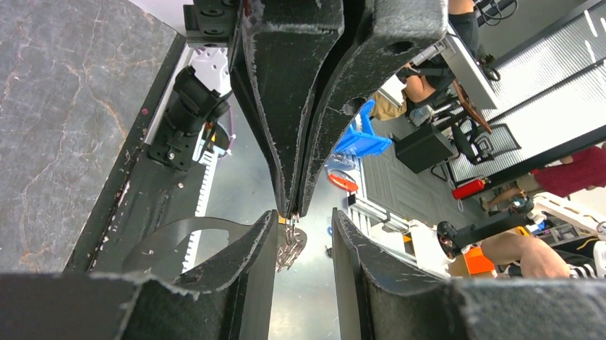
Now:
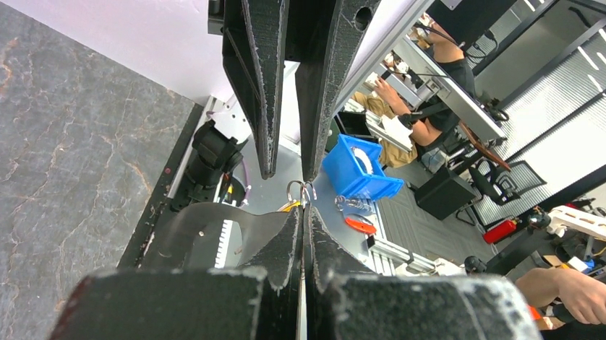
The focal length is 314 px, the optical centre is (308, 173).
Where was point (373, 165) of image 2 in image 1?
[363, 122]
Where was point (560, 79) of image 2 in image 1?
[559, 43]
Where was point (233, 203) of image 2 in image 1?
[215, 153]
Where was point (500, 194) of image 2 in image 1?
[476, 154]
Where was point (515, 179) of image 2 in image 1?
[493, 141]
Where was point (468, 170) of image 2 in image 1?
[450, 127]
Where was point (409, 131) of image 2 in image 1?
[403, 85]
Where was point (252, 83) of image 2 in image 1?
moved
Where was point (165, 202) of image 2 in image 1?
[142, 148]
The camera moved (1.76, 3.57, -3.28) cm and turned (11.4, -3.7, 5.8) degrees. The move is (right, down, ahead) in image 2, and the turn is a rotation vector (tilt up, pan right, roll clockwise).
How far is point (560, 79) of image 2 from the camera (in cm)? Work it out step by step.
Same point in image 1: (559, 43)
Lens distortion: small
Corrected for the turn = (559, 43) rotated by (-11.4, 3.7, -5.8) degrees = (564, 82)
Disparity in x = 564 - 560 = 4 px, too small to triangulate
Estimated depth ≈ 384.5 cm
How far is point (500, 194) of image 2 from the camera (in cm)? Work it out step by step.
Same point in image 1: (476, 154)
Lens distortion: small
Corrected for the turn = (476, 154) rotated by (-11.4, 3.7, -5.8) degrees = (504, 198)
Disparity in x = 504 - 500 = 4 px, too small to triangulate
Estimated depth ≈ 366.0 cm
